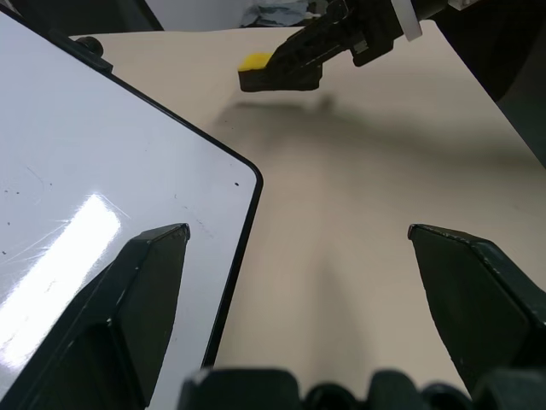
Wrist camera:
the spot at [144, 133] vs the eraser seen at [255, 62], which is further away The eraser seen at [255, 62]
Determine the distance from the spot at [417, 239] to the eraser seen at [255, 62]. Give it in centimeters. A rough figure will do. About 22 centimeters
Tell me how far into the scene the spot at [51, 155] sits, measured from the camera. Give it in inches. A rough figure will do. About 5 inches
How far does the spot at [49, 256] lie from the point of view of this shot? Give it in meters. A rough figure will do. About 0.11 meters
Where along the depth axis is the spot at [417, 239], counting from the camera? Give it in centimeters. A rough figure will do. About 10 centimeters
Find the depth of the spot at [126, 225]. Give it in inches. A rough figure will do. About 5 inches
